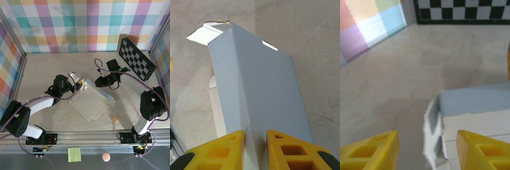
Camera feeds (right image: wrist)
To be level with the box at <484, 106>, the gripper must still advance 37 mm.
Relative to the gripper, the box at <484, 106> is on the right.
